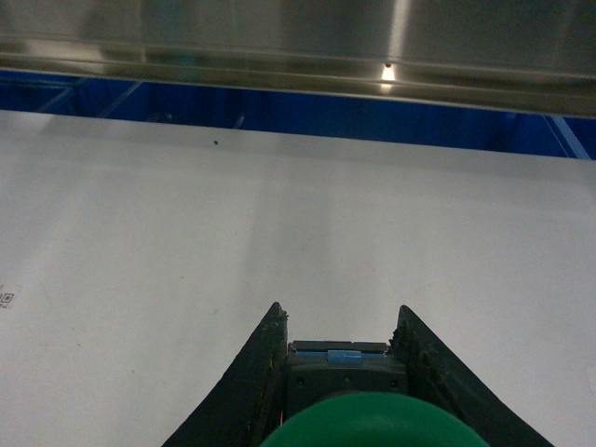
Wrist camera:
larger camera distance the green button at column 368, row 425 or the point at column 517, row 365: point at column 517, row 365
closest to lens, the point at column 136, row 289 or the point at column 77, row 73: point at column 136, row 289
camera depth of the point at column 413, row 238 (cm): 33.5
camera-nearest of the point at column 274, row 148 and the point at column 78, row 332: point at column 78, row 332
the point at column 269, row 270 depth estimate (cm): 31.1
